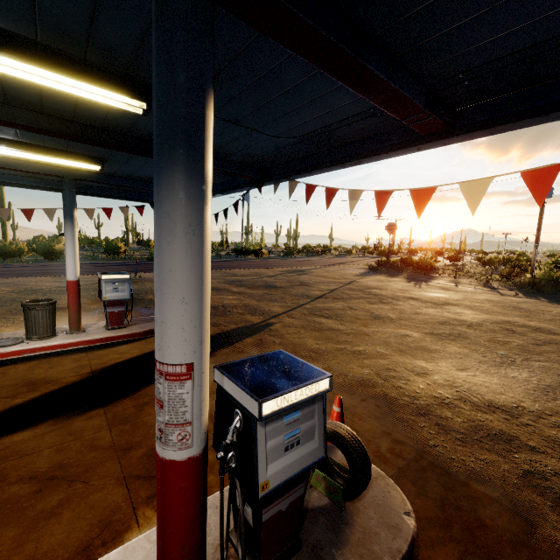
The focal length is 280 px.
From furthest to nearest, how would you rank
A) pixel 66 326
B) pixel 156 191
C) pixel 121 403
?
pixel 66 326
pixel 121 403
pixel 156 191

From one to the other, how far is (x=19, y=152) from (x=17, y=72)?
3.43 meters

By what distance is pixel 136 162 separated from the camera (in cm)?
593

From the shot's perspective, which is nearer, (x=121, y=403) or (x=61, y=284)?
(x=121, y=403)

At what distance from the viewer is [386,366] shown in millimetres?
6535

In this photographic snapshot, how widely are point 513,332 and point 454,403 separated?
21.3ft

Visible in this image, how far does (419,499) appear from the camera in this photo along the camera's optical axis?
309 centimetres

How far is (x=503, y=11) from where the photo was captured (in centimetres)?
185

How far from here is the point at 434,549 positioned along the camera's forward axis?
8.46 ft

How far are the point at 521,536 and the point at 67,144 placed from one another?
26.9ft

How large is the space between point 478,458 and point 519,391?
2.82 metres

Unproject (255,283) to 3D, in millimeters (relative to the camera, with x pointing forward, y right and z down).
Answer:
(16547, -1422, 233)

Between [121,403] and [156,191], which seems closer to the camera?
[156,191]

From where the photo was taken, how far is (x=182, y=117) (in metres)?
1.25

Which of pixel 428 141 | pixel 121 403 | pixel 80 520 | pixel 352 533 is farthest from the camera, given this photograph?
pixel 121 403

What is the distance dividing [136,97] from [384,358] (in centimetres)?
702

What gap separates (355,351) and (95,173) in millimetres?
8116

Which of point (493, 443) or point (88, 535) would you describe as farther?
point (493, 443)

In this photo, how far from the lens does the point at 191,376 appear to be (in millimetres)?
1419

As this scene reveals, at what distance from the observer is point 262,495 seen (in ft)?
6.07

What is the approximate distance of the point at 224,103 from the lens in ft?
10.7

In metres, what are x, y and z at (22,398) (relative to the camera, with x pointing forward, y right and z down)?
(4.62, -4.26, 1.96)

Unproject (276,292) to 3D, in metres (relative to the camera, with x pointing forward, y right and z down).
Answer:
(14.80, -0.16, 0.67)
